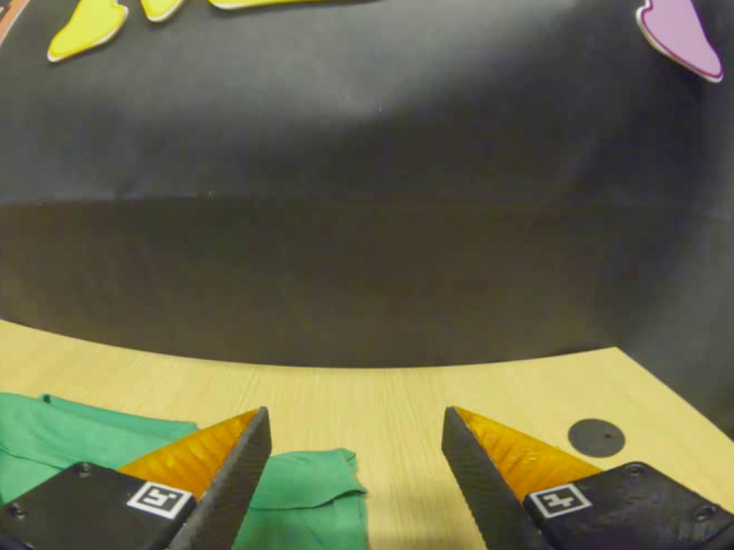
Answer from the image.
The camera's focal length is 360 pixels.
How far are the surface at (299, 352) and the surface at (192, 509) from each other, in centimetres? 24.9 centimetres
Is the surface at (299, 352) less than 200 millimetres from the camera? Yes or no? no
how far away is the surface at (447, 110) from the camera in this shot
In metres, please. 0.208 metres
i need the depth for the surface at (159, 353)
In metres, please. 0.311 metres
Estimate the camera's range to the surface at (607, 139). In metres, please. 0.214 metres
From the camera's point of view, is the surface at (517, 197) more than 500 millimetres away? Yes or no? no
